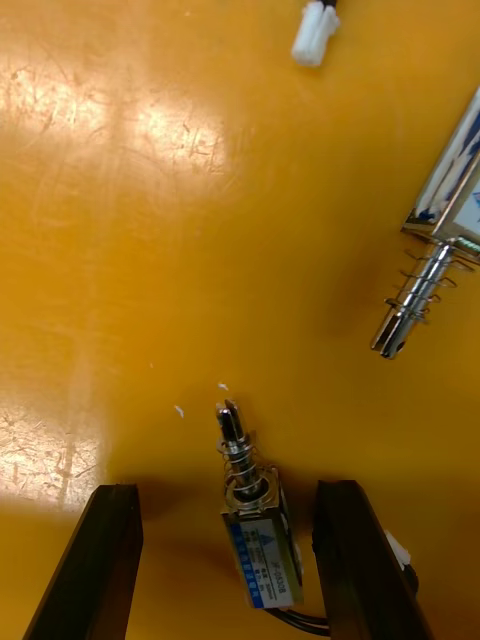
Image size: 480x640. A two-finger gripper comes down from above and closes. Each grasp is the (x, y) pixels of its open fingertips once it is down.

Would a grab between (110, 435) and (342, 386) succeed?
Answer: No

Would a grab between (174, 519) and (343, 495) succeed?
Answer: Yes

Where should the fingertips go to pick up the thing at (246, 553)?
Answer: [[181, 509], [328, 479]]

